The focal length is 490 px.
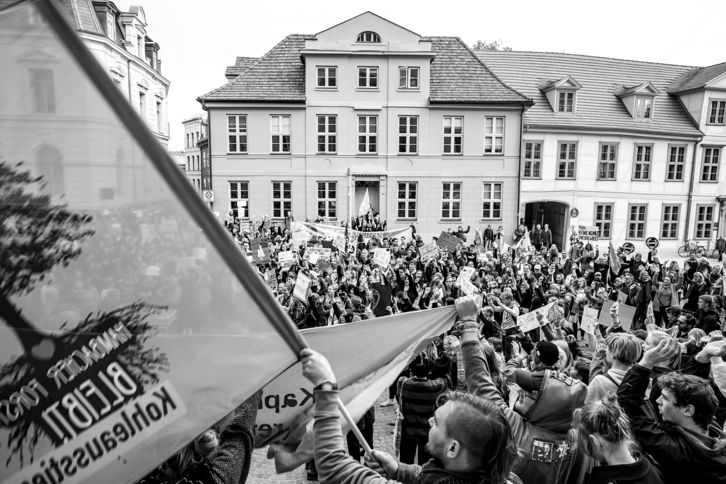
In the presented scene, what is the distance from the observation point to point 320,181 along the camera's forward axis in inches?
1146

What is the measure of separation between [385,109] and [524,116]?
876 centimetres

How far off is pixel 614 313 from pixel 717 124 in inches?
1288

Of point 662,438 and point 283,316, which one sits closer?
point 283,316

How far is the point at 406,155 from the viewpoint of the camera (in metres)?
29.0

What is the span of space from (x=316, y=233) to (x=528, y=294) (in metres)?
10.0

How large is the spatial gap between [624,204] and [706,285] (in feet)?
68.0

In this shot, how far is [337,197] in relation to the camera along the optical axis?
2919cm

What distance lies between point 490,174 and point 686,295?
17470 mm

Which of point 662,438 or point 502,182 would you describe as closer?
point 662,438

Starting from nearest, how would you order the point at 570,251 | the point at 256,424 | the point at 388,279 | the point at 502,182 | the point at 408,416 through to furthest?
the point at 256,424, the point at 408,416, the point at 388,279, the point at 570,251, the point at 502,182

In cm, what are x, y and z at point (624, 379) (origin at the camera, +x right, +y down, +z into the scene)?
(188, 100, 352)

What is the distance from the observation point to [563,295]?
11.5m

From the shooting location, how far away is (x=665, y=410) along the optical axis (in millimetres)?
3264

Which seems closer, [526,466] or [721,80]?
[526,466]

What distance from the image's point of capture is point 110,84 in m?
1.97

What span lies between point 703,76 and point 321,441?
39.8m

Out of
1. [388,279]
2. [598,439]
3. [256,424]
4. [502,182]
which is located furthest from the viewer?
[502,182]

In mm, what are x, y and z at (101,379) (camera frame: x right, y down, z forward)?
(-1016, 535, 1898)

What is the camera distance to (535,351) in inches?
185

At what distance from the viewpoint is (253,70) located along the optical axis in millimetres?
29109

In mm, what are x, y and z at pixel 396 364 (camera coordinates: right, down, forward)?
(237, 871, 3459)

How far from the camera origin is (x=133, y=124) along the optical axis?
1992mm
